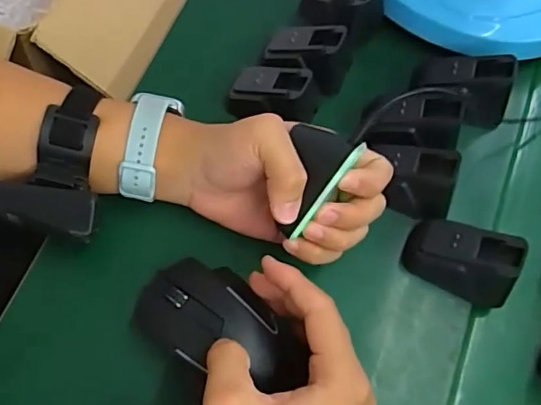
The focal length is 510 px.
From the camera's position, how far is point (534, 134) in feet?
1.49

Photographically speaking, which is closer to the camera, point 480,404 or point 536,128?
point 480,404

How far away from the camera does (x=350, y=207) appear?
321 millimetres

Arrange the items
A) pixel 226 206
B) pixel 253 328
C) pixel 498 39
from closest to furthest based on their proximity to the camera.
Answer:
1. pixel 253 328
2. pixel 226 206
3. pixel 498 39

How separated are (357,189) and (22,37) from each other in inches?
12.03

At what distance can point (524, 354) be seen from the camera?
0.37 meters

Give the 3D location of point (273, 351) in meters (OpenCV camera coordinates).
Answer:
(0.000, 0.092, 0.310)

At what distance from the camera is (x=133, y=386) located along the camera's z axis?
327 mm

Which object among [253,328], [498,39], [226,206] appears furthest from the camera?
[498,39]

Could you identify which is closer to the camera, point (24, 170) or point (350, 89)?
point (24, 170)

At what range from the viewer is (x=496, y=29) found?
42.2 centimetres

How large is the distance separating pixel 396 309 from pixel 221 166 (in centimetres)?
15.4

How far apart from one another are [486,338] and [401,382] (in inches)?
2.96

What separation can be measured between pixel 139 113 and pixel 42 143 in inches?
2.68

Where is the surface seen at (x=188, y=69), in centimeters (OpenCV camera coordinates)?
(-7.2, -11.1, 43.0)

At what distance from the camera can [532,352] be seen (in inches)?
14.69

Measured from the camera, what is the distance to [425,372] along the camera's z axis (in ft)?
1.13

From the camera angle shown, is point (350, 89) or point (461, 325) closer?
point (461, 325)

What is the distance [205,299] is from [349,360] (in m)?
0.10

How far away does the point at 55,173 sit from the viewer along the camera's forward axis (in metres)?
0.33

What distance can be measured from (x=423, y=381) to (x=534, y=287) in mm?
111

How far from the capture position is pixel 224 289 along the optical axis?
0.32 metres

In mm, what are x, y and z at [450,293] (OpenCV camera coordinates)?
(120, 63, 367)
